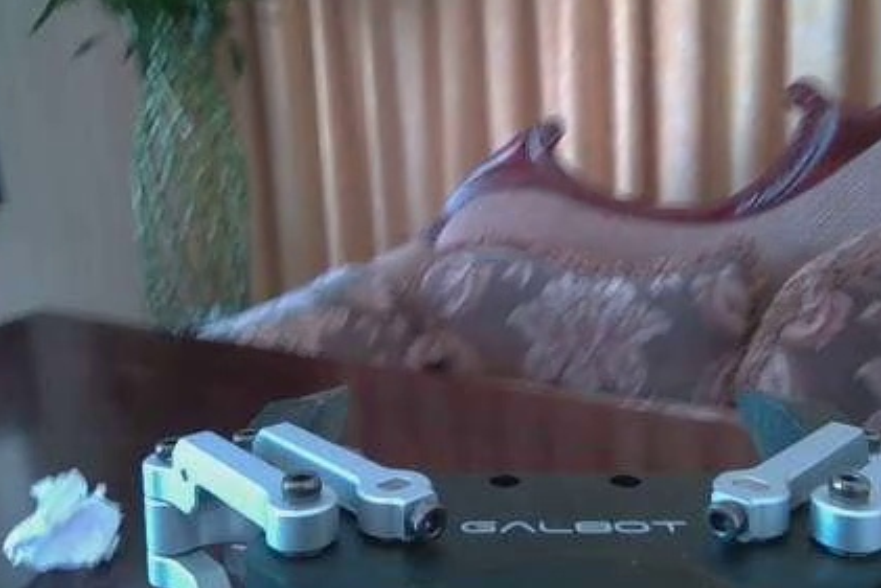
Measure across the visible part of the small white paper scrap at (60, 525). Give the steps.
Physical size ≈ 4.6 cm
Endpoints: (33, 511), (111, 551)
Apparent size = √((111 − 33)² + (551 − 511)²) = 88 px
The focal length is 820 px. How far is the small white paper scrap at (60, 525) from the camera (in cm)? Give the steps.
Distance = focal length × physical size ÷ apparent size = 820 × 4.6 ÷ 88 = 42.9 cm
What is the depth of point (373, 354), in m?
1.588
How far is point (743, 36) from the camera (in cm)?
216.5
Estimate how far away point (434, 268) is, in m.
1.756
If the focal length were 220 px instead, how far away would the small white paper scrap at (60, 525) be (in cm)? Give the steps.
Distance = focal length × physical size ÷ apparent size = 220 × 4.6 ÷ 88 = 11.5 cm
